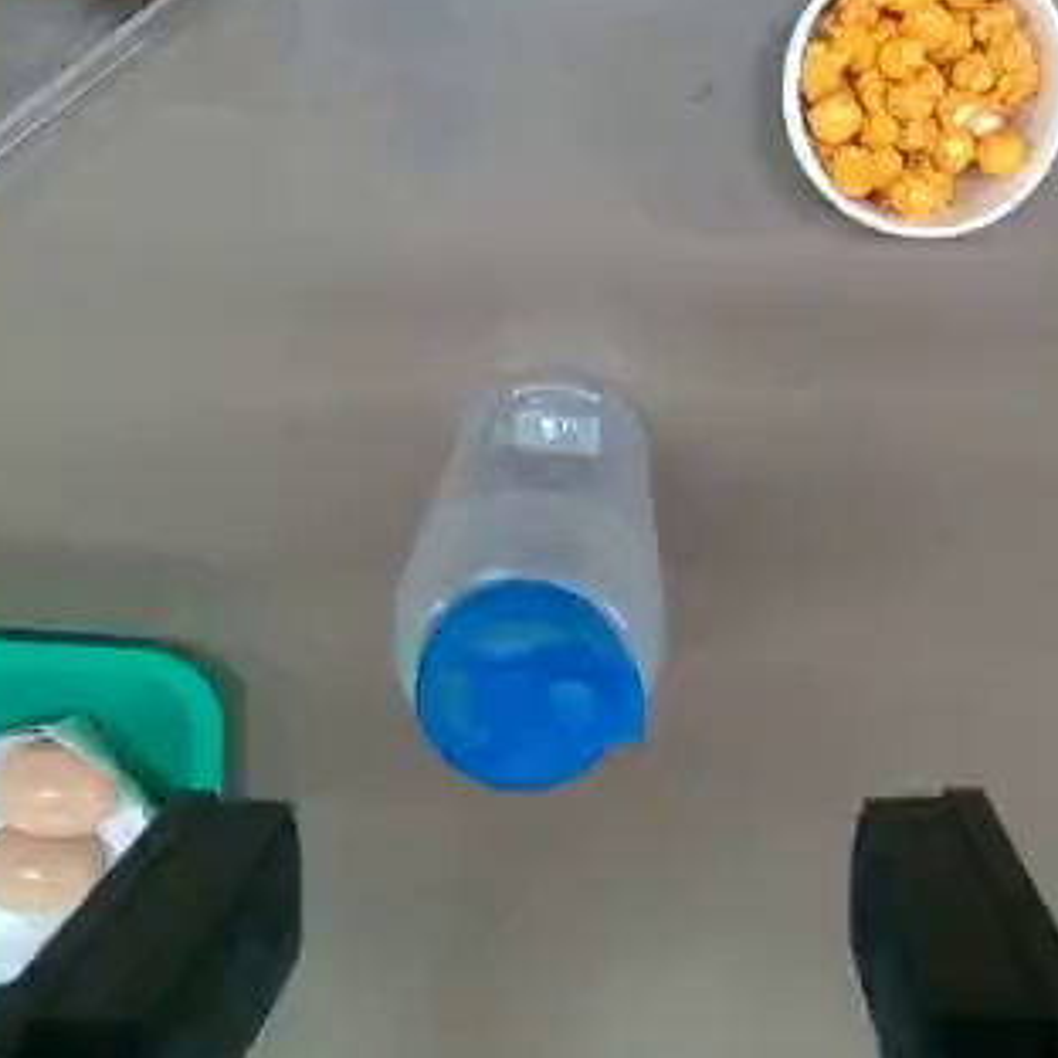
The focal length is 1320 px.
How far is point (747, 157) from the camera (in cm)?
58.7
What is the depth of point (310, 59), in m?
0.57
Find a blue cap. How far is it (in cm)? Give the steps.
Pixel: (527, 669)
Endpoints: (425, 731), (620, 634)
Size in pixels = √((620 - 425)² + (731 - 634)²) = 218 px
Physical size ≈ 6.2 cm
Depth = focal length × physical size / size in pixels = 1320 × 6.2 / 218 = 37.5 cm
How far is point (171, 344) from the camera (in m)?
0.59
